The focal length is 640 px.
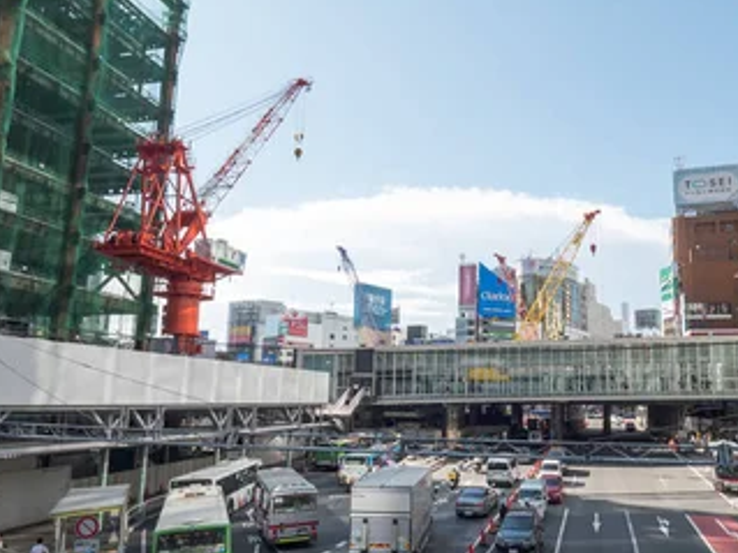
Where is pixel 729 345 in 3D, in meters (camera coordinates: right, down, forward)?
(40.99, 7.93, 66.27)

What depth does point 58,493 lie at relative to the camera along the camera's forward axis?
3566 centimetres

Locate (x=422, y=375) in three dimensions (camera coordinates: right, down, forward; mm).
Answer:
(7109, 12531, 78220)

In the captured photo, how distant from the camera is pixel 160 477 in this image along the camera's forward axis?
45.1 metres

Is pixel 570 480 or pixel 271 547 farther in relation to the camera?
pixel 570 480

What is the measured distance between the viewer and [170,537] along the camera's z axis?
70.9 ft

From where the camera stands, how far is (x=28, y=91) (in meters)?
51.9

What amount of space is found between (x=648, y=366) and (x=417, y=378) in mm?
27874

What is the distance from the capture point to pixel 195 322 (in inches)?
1902

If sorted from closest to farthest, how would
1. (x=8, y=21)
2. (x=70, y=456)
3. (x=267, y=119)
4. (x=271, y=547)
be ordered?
1. (x=271, y=547)
2. (x=70, y=456)
3. (x=8, y=21)
4. (x=267, y=119)

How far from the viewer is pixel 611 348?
234 feet

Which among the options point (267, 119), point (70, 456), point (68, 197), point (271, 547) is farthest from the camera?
point (267, 119)

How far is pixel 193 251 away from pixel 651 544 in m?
35.7

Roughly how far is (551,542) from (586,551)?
96.9 inches

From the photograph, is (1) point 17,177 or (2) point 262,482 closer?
(2) point 262,482

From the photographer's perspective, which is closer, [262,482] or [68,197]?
[262,482]

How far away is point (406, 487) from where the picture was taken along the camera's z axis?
82.0 ft

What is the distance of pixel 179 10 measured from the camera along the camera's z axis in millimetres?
67546

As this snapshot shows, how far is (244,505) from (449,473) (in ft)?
60.6

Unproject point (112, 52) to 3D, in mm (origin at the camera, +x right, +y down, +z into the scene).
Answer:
(-22057, -19711, 61933)

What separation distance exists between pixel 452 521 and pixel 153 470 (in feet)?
70.0

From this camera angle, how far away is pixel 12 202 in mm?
48101

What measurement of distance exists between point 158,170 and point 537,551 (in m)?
37.2
